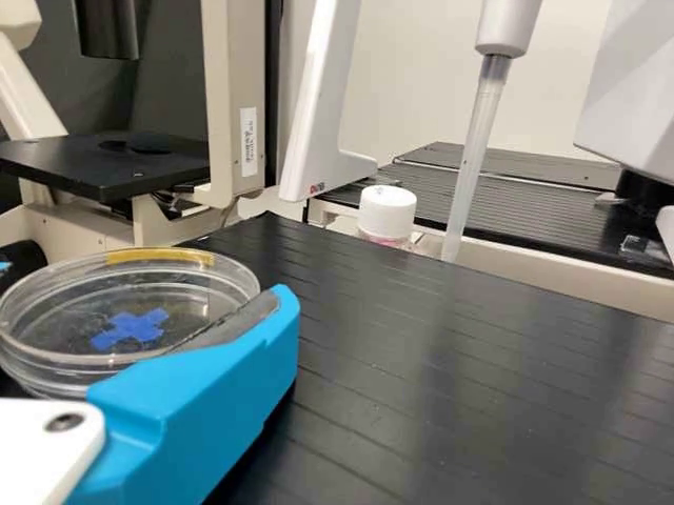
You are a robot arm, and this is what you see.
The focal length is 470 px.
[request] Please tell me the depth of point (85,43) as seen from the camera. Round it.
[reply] 15 in
